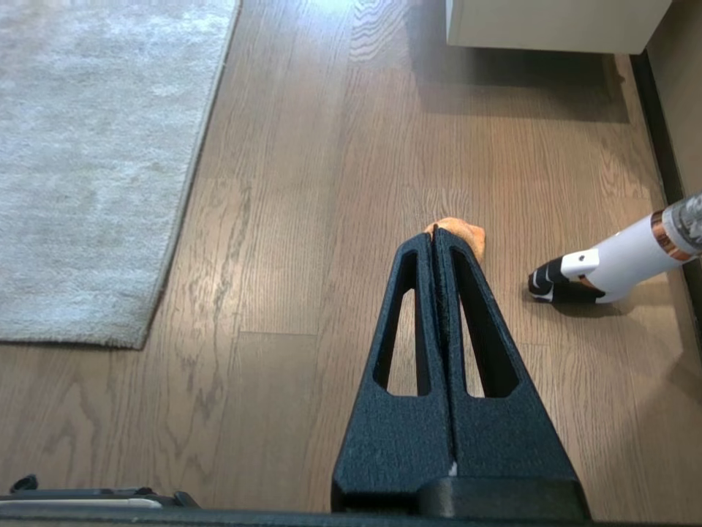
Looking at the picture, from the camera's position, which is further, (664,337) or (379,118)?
(379,118)

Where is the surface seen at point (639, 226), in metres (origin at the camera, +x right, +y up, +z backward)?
(0.391, 0.050, -0.600)

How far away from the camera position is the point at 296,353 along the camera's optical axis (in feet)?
2.50

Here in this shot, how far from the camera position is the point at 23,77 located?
104.2 centimetres

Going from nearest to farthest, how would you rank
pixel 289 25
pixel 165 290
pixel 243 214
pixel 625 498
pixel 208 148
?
pixel 625 498 → pixel 165 290 → pixel 243 214 → pixel 208 148 → pixel 289 25

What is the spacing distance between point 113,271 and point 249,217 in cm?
24.4

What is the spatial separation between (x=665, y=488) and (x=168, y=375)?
768 millimetres

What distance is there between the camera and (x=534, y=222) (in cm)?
84.2

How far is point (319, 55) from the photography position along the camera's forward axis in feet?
3.44

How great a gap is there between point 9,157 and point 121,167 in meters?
0.22

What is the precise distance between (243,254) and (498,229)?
462mm

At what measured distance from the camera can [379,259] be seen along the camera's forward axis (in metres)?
0.82

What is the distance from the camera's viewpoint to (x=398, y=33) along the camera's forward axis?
107.2 cm

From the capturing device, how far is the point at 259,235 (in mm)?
859

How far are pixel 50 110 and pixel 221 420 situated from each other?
2.430ft

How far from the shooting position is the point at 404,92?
0.99 m

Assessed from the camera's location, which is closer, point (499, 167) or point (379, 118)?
point (499, 167)

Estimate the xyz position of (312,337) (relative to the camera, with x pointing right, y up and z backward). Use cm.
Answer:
(-6.3, -12.0, -77.2)

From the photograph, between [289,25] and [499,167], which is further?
[289,25]

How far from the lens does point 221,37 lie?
1076 mm

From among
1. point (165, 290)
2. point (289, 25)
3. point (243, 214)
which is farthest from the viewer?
point (289, 25)

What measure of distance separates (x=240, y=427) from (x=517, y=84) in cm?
87.2

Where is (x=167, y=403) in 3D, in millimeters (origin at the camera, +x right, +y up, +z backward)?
(-282, -215, -743)
